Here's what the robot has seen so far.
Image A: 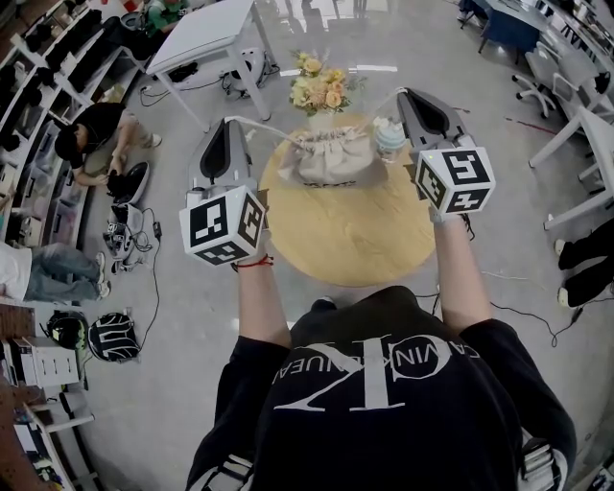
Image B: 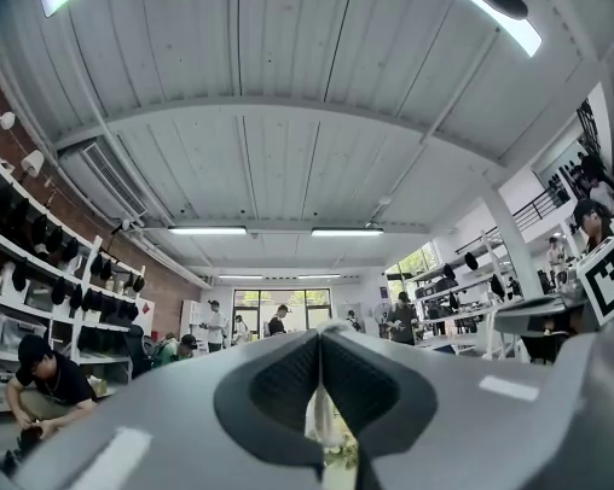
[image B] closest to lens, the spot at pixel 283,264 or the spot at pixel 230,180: The spot at pixel 230,180.
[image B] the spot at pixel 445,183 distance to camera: 2.33 m.
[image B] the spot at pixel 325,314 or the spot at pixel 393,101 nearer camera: The spot at pixel 393,101.
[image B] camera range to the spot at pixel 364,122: 1.37 m.
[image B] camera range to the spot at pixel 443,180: 2.27 m.
